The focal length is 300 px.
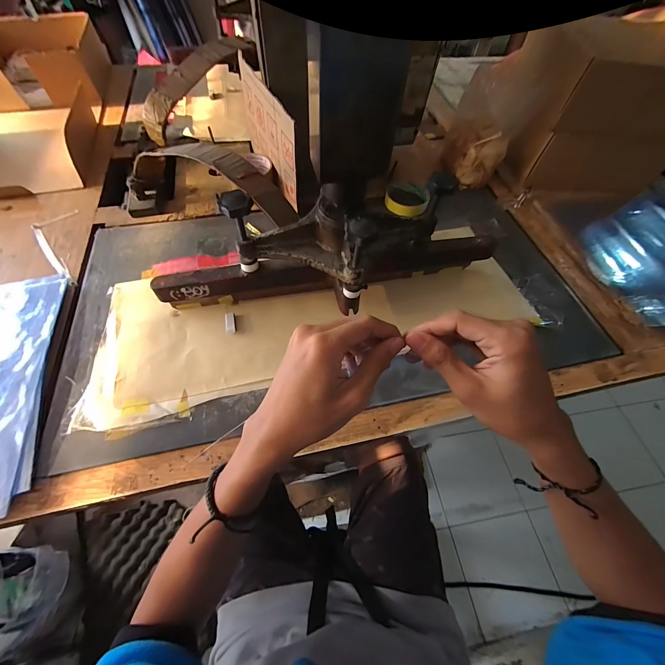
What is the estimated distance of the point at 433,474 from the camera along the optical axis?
114.6cm

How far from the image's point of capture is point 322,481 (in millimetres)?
1103

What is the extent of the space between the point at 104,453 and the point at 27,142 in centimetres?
73.8

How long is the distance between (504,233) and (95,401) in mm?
676

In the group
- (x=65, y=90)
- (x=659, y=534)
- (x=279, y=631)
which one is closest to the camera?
(x=279, y=631)

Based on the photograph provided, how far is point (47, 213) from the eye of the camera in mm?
543

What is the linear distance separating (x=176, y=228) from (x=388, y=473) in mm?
543

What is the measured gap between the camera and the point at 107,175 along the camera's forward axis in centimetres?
60.6

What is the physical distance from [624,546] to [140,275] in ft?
2.113

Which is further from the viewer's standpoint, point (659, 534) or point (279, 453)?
point (659, 534)

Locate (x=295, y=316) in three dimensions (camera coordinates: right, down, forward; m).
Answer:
(-0.052, -0.023, 0.429)

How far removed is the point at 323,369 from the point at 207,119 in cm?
82.2

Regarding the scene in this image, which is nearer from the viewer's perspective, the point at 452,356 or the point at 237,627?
the point at 452,356

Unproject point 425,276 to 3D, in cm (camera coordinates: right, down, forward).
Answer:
(15.1, -9.0, 48.6)

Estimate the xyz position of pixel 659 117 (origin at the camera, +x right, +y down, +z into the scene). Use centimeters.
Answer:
(55.3, -36.3, 50.9)

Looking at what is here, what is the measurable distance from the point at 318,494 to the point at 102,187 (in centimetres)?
107.7

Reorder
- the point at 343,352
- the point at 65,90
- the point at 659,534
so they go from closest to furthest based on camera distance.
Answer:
1. the point at 343,352
2. the point at 65,90
3. the point at 659,534

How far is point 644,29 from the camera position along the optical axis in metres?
0.622

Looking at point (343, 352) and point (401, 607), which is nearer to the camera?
point (343, 352)

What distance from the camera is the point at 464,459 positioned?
1120 mm

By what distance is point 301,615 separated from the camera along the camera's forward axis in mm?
422

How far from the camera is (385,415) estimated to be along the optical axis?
37.2cm

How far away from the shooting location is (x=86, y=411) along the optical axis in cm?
35.0
